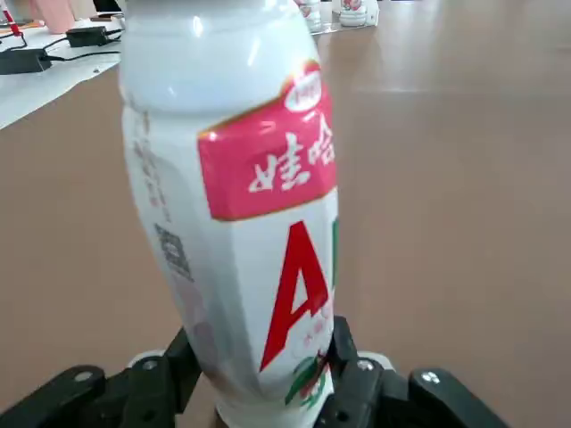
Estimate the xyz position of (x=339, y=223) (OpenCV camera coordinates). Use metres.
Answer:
(0.042, 0.004, 0.279)

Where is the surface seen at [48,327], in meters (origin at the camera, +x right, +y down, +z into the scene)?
(-0.151, 0.069, 0.217)

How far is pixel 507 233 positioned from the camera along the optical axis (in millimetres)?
261

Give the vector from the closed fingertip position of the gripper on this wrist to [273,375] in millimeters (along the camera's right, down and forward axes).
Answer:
(4, -2, -49)

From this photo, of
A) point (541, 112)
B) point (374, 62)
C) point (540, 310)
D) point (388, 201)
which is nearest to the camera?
point (540, 310)

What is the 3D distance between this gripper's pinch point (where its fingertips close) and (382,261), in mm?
119

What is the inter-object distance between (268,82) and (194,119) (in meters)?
0.01

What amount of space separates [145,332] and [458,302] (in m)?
0.20

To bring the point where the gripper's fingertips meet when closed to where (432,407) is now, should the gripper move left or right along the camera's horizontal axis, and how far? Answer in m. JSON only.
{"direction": "right", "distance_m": 0.046}

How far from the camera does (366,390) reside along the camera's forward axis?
91 mm

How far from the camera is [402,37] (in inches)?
28.12

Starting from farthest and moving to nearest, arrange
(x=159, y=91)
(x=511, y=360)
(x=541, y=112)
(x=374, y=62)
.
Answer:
(x=374, y=62) > (x=541, y=112) > (x=511, y=360) > (x=159, y=91)

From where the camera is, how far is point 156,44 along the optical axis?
0.06 metres

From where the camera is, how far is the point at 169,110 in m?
0.06

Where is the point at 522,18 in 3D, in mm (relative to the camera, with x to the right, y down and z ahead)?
(534, -456, 780)

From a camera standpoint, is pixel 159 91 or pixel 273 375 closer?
pixel 159 91

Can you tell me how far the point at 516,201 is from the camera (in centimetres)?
28.8

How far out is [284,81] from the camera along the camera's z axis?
0.212 ft

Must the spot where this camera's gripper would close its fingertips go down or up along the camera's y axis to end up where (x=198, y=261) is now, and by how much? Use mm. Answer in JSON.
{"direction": "up", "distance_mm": 41}

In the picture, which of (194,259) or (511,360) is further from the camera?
(511,360)

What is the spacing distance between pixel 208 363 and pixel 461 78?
1.817 feet

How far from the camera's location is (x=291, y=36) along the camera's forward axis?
6.5 cm

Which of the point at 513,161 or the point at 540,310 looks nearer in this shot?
the point at 540,310

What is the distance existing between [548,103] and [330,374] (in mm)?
481

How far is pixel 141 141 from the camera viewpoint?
0.07m

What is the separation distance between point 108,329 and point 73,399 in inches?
5.37

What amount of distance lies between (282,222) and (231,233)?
0.01m
